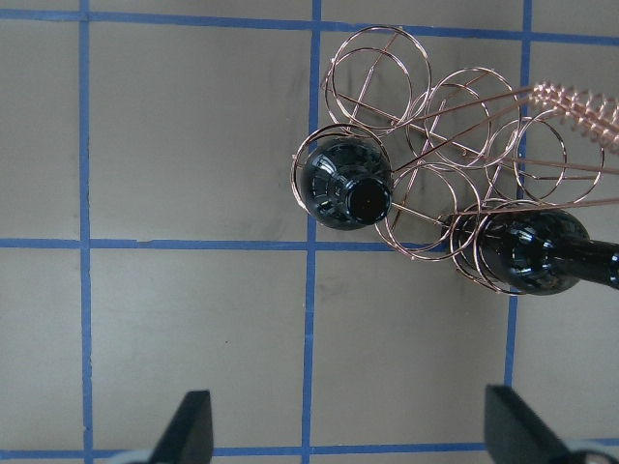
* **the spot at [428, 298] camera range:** 20 inches
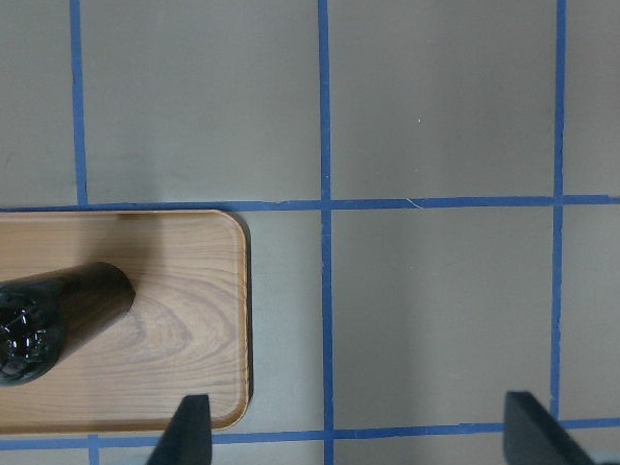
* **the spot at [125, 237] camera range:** 19 inches
